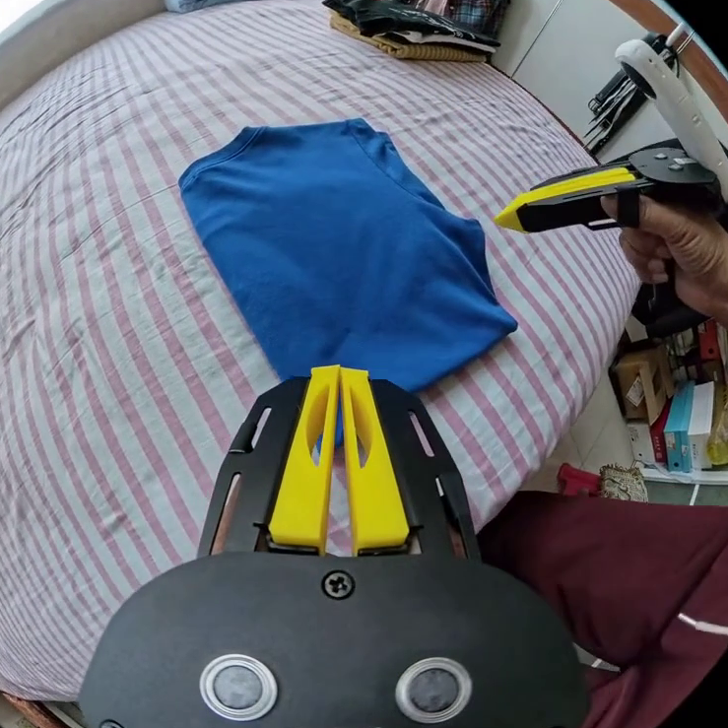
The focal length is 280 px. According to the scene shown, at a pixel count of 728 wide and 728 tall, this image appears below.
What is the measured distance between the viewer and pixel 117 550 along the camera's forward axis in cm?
17.8

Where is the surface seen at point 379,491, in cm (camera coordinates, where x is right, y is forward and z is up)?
(0.5, 7.3, -3.5)

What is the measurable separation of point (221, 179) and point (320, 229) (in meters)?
0.134

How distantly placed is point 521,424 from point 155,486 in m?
0.396

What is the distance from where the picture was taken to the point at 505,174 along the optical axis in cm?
37.9

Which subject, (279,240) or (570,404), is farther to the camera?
(570,404)

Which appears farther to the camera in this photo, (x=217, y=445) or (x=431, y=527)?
(x=217, y=445)

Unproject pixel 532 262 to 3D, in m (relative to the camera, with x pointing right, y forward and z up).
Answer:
(0.248, 0.351, 0.146)

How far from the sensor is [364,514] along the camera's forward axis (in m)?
0.066

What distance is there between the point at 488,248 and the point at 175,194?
0.412m

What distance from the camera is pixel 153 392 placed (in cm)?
21.9

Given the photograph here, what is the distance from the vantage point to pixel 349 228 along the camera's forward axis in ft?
0.899

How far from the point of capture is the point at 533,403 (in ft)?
0.974

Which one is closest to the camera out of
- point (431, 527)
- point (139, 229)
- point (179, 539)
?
point (431, 527)

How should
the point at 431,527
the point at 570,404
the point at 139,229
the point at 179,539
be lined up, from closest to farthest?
the point at 431,527 → the point at 179,539 → the point at 139,229 → the point at 570,404

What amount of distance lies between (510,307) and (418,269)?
13.8cm

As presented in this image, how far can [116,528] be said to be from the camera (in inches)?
7.26

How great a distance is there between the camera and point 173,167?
26.1cm

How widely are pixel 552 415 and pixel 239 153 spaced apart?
19.60 inches

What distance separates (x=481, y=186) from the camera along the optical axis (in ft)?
1.178

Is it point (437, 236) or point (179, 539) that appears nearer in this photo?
point (179, 539)

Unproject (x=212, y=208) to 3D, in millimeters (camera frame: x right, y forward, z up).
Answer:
(-162, 247, 174)

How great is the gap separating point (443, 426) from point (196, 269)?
0.990 ft
